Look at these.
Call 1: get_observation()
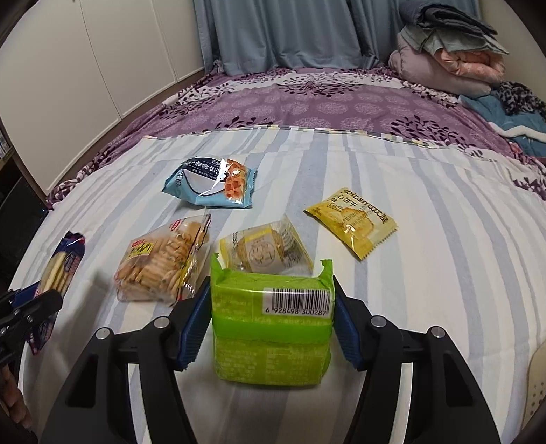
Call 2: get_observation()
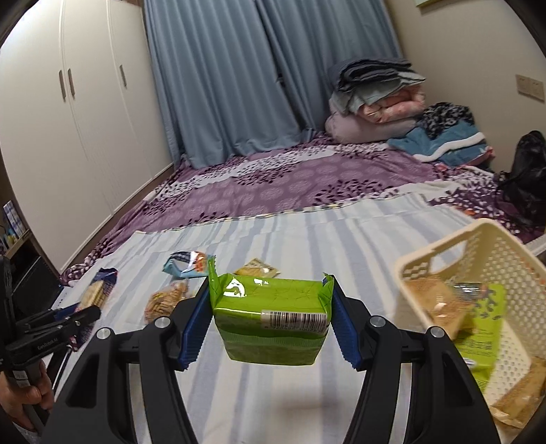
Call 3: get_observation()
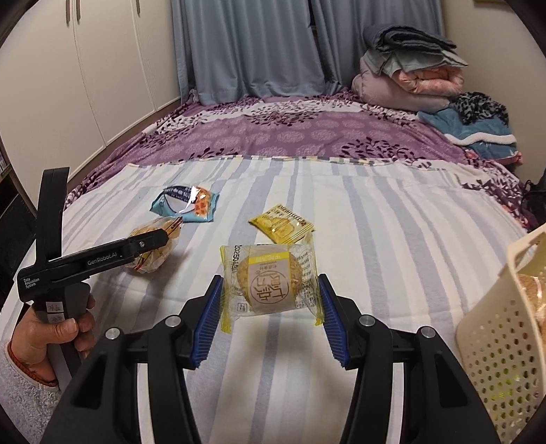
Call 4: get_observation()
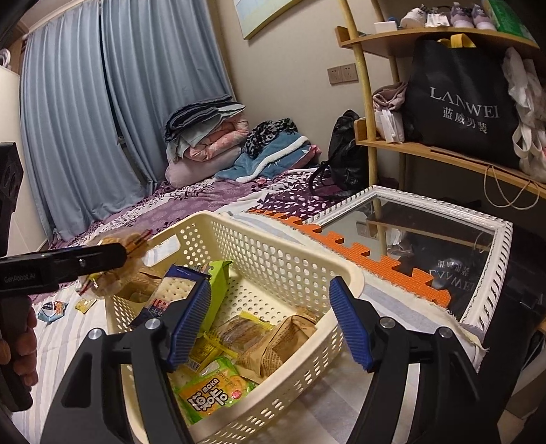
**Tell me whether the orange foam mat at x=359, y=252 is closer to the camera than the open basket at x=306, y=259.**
No

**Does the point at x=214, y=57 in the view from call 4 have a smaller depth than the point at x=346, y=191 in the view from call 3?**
No

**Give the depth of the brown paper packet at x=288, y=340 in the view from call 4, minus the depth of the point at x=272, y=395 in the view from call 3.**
42 millimeters

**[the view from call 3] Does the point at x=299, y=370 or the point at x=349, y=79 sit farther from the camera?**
The point at x=349, y=79

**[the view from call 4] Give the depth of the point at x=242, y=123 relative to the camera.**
About 1325 millimeters

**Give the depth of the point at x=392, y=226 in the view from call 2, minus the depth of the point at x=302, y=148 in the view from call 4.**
-769 millimeters

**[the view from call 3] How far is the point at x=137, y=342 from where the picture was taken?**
About 63 millimeters

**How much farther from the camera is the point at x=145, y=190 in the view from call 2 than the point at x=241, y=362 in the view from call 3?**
1016 millimeters

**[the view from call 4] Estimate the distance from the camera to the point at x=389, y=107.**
About 476 millimeters

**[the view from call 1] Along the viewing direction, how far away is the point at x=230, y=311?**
About 88 millimeters

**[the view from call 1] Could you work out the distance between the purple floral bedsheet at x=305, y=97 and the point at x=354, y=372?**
About 753 millimeters

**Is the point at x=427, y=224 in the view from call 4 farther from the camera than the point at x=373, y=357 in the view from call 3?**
Yes

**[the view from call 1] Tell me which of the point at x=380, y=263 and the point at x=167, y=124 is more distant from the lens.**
The point at x=167, y=124

